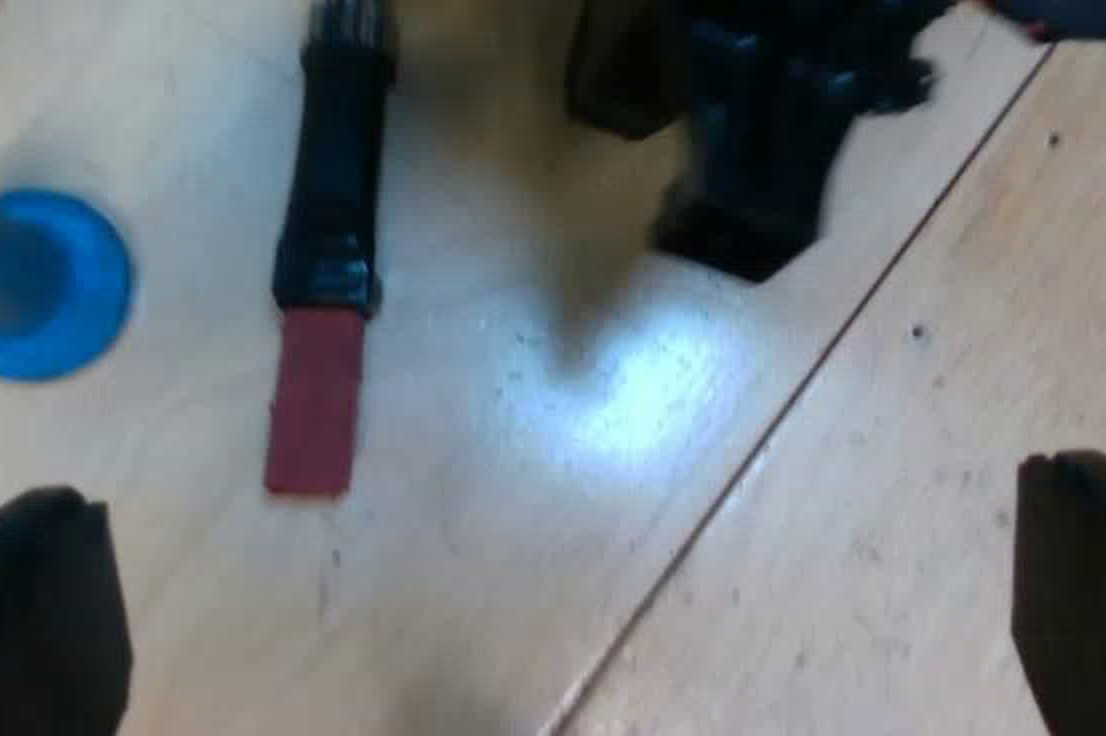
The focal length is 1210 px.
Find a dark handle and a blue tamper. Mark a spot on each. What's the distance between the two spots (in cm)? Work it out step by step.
Dark handle: at (325, 267), depth ~ 30.8 cm
Blue tamper: at (23, 277), depth ~ 28.3 cm
Difference across the image ~ 6.5 cm
Depth difference = 30.8 - 28.3 = 2.5 cm
Total distance = sqrt(difference across the image**2 + depth difference**2) = sqrt(6.5**2 + 2.5**2) = 7.0 cm
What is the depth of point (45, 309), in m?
0.30
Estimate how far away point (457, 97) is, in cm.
34.3
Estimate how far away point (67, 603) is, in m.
0.10
